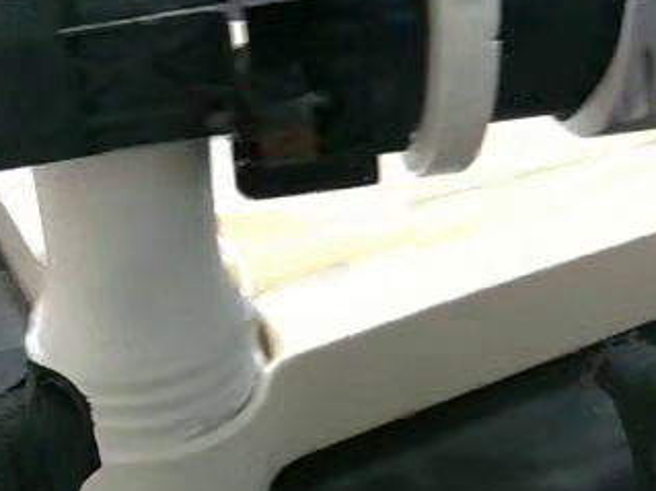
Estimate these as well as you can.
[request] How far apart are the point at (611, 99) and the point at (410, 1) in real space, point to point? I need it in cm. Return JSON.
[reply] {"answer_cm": 5.1}
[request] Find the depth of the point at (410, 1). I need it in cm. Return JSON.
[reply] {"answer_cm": 12.9}
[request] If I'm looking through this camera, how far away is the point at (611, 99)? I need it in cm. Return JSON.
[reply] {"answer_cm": 15.9}
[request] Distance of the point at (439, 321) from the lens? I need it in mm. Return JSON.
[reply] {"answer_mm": 214}
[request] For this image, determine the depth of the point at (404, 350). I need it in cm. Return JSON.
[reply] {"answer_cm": 21.2}
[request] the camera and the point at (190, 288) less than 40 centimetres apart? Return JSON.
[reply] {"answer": true}
